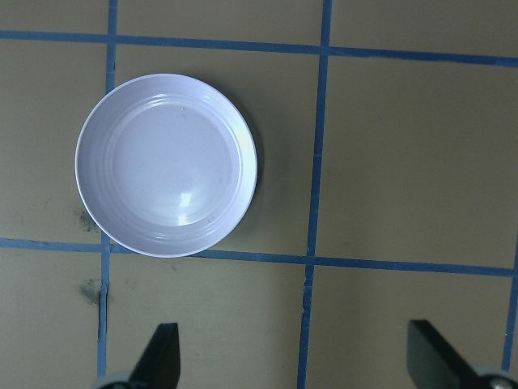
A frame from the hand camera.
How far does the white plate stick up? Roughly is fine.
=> ~24 millimetres
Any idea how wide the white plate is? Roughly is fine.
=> ~200 millimetres
